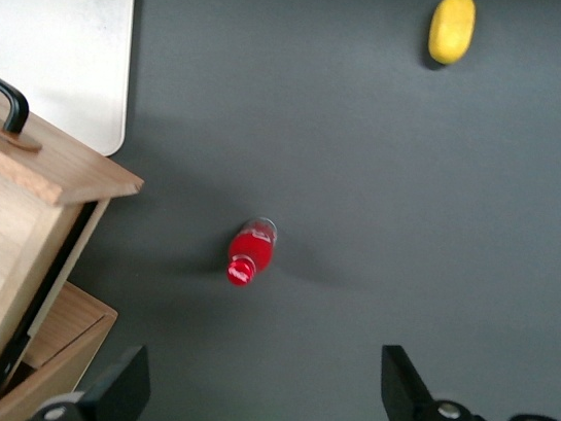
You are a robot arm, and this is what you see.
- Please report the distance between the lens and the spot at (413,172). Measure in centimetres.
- 57.8 centimetres
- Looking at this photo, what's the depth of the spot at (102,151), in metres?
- 0.587 metres
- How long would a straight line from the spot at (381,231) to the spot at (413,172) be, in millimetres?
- 98 millimetres
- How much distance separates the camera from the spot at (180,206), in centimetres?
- 59.9 centimetres
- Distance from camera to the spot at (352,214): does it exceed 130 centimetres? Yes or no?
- no
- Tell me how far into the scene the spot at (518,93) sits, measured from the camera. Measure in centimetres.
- 55.6 centimetres
